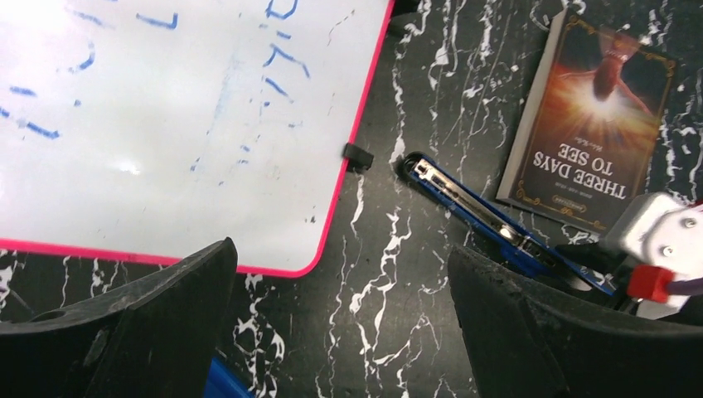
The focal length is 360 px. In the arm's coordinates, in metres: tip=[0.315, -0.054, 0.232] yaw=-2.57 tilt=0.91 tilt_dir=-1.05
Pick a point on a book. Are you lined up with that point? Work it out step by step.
Book: at (587, 134)
Spot straight below the gripper: (328, 228)
Gap right in the picture ≈ 0.270 m
Gap up in the picture ≈ 0.096 m
Picture right, in the arm's axes = (cos(yaw), sin(yaw)) = (cos(-2.57), sin(-2.57)) = (-0.841, -0.541)
Picture up, in the arm's axes = (-sin(yaw), cos(yaw)) = (0.541, -0.841)
Move = gap right * picture right + gap up * picture up = 0.270 * (-0.841, -0.541) + 0.096 * (0.541, -0.841) = (-0.175, -0.227) m
New position = tip + move = (0.315, -0.054) + (-0.175, -0.227) = (0.140, -0.281) m
Length of the move = sqrt((-0.175)^2 + (-0.227)^2) = 0.287 m
Lined up (within 0.02 m)? 0.287 >= 0.02, so no
